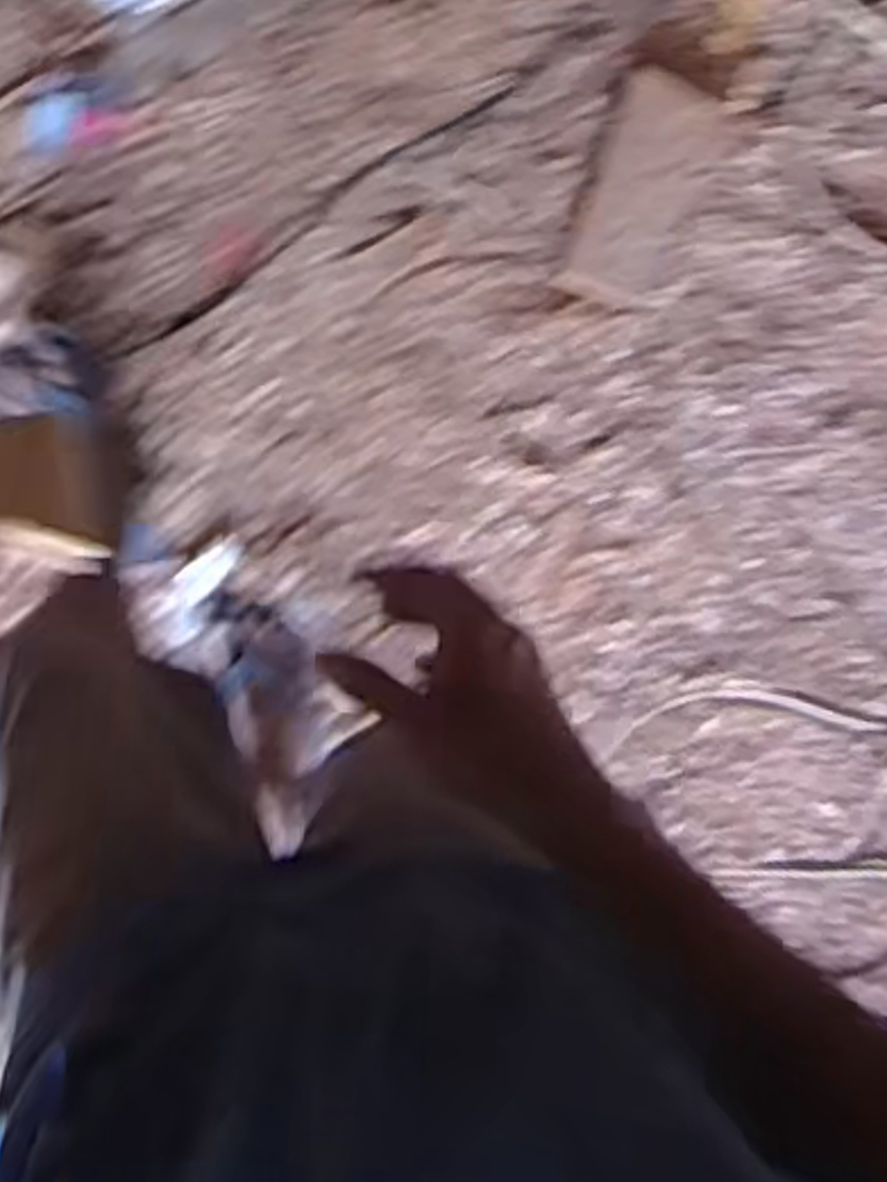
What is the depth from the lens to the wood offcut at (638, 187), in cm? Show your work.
Edge pixels: (685, 79), (588, 303)
True span across the line of sight ≈ 24.7 cm
Span in pixels = √((685 − 588)² + (303 − 79)²) = 244 px
Focal length ≈ 1350 px
Depth = focal length × true span / span in pixels = 1350 × 24.7 / 244 = 136.7 cm
